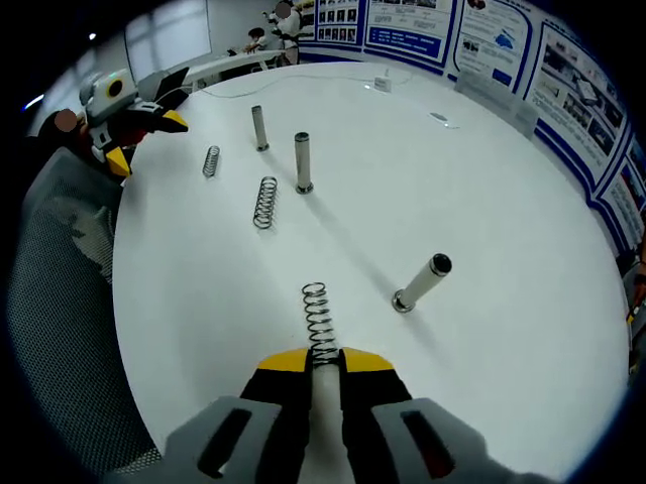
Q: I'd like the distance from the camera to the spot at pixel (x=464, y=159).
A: The camera is 25.1 centimeters from the spot at pixel (x=464, y=159).
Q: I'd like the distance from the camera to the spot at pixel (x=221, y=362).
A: The camera is 11.2 centimeters from the spot at pixel (x=221, y=362).
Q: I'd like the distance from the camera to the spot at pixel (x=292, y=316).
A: The camera is 13.2 centimeters from the spot at pixel (x=292, y=316).
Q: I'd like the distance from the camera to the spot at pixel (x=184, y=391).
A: The camera is 9.6 centimeters from the spot at pixel (x=184, y=391).
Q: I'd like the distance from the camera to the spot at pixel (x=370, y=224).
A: The camera is 17.4 centimeters from the spot at pixel (x=370, y=224).
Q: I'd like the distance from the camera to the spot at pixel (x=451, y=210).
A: The camera is 18.9 centimeters from the spot at pixel (x=451, y=210).
